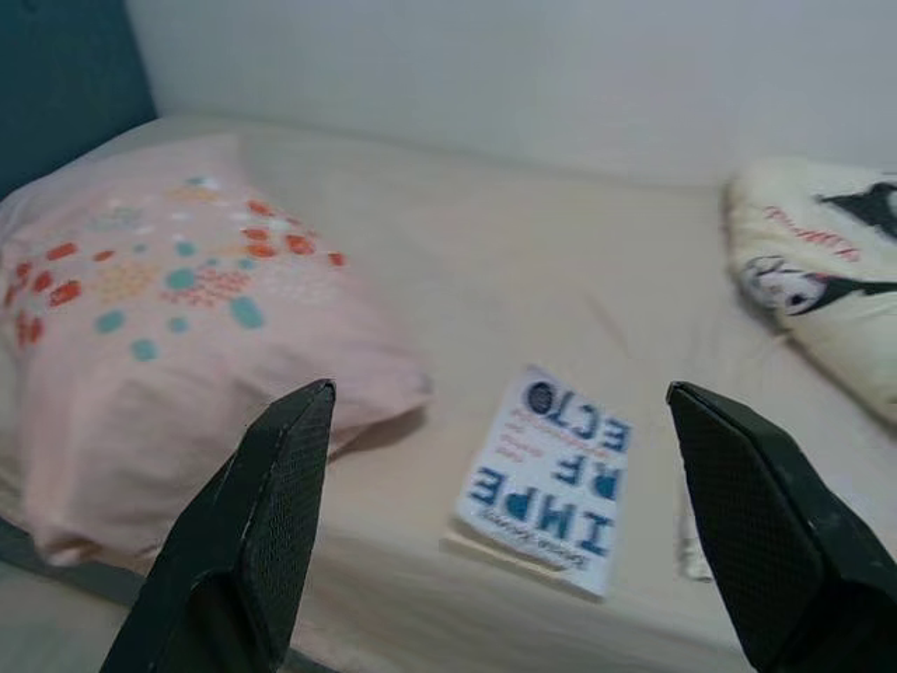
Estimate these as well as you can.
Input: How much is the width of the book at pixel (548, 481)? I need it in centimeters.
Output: 14.2
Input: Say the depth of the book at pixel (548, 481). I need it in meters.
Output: 0.550
